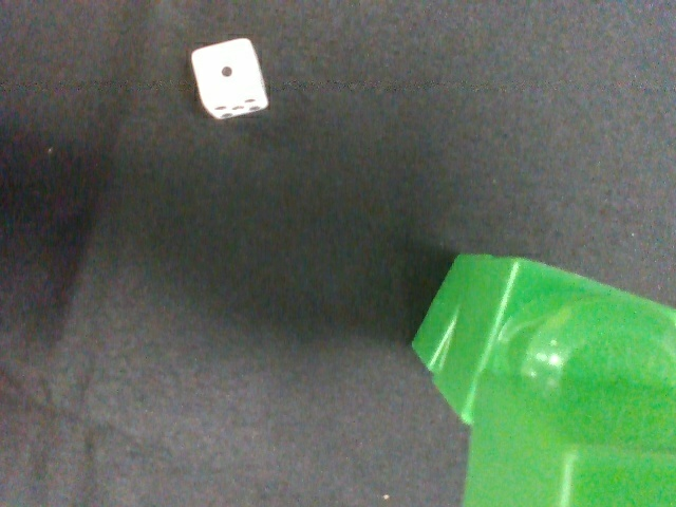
Input: Find the distance between the spot at pixel (290, 139) and the camera.
[1] 124.6cm
[2] 35.6cm
[3] 19.0cm
[4] 66.6cm
Output: [3]
Input: I'd like the distance from the camera to the spot at pixel (641, 73).
[1] 18.8cm
[2] 30.5cm
Output: [1]
Input: Let me know the depth of the spot at pixel (354, 330).
[1] 18.9cm
[2] 8.7cm
Output: [1]
Input: what's the real distance the spot at pixel (99, 275) to the spot at pixel (290, 139)
[1] 4.3cm
[2] 6.9cm
[3] 2.7cm
Output: [2]
Input: What distance separates the spot at pixel (99, 275) from the camera?
[1] 32.4cm
[2] 11.3cm
[3] 19.2cm
Output: [3]
Input: How far is the spot at pixel (558, 243) from where the picture was taken?
[1] 4.7cm
[2] 9.4cm
[3] 37.4cm
[4] 18.8cm
Output: [4]
